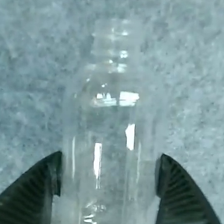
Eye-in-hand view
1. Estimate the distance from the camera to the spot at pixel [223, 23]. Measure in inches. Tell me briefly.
4.8 in from the camera.
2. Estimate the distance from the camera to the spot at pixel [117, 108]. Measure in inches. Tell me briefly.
4.8 in from the camera.
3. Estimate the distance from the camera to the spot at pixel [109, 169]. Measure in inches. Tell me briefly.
5.1 in from the camera.
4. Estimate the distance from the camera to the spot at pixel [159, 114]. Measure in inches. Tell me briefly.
5.1 in from the camera.
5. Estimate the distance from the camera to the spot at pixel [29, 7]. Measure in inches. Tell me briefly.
4.4 in from the camera.
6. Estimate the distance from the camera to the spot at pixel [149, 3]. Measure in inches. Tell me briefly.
4.6 in from the camera.
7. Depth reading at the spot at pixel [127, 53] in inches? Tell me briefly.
The depth is 4.8 in.
